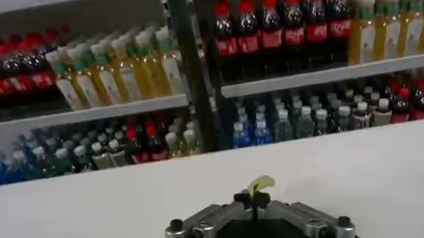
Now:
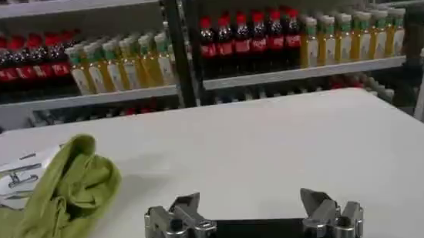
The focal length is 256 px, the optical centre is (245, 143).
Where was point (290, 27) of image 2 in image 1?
[337, 9]
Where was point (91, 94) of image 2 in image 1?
[83, 109]
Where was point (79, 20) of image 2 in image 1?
[67, 15]
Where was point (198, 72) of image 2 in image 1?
[214, 74]
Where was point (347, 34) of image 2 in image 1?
[417, 14]
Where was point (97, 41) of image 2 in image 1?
[86, 41]
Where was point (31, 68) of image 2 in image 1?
[7, 80]
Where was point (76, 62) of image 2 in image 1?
[61, 70]
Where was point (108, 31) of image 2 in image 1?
[103, 27]
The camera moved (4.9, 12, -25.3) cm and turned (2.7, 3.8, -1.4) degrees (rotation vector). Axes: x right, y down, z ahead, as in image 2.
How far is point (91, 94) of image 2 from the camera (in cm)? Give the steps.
Same point in image 1: (83, 109)
Lens distortion: small
With the camera's turn undone = (83, 109) rotated by (-2.7, -3.8, 1.4) degrees = (60, 116)
Disparity in x = 60 − 91 = -31 px
Pixels from centre = 60 − 245 = -185 px
Depth = (focal length × move right − pixels from centre × move ahead) / disparity = (256 × 4.9 − (-185) × (-25.3)) / (-31) = (1254.4 − 4680.5) / (-31) = -3426.1 / (-31) = 110.5 cm
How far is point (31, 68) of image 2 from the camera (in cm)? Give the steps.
Same point in image 1: (7, 80)
Lens distortion: small
With the camera's turn undone = (7, 80) rotated by (-2.7, -3.8, 1.4) degrees = (-22, 83)
Disparity in x = -22 − 31 = -53 px
Pixels from centre = -22 − 245 = -267 px
Depth = (focal length × move right − pixels from centre × move ahead) / disparity = (256 × 4.9 − (-267) × (-25.3)) / (-53) = (1254.4 − 6755.1) / (-53) = -5500.7 / (-53) = 103.8 cm
